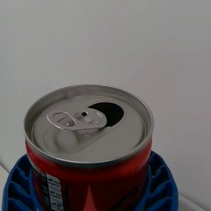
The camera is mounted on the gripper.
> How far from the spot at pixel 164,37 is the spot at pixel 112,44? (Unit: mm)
64 mm.
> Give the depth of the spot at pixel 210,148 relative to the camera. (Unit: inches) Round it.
8 in.
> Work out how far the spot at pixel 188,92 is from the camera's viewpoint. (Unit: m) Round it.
0.21 m.
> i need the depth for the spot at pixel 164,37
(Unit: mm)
210 mm.
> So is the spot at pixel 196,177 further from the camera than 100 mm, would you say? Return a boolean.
True
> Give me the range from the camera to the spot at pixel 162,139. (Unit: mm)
247 mm.
